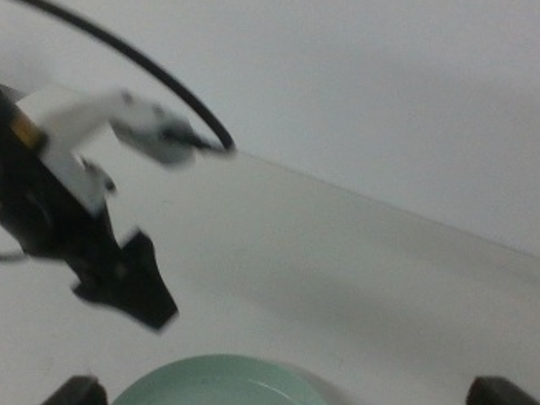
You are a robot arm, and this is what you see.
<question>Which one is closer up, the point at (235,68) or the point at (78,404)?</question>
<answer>the point at (78,404)</answer>
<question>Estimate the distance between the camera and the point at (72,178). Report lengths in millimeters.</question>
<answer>433 millimetres</answer>
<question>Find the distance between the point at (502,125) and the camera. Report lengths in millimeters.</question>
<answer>659 millimetres</answer>
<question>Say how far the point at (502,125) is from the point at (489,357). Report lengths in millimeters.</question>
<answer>199 millimetres</answer>
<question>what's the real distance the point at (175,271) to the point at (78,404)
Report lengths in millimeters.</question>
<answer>607 millimetres</answer>
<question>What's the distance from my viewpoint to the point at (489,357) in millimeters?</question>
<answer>617 millimetres</answer>
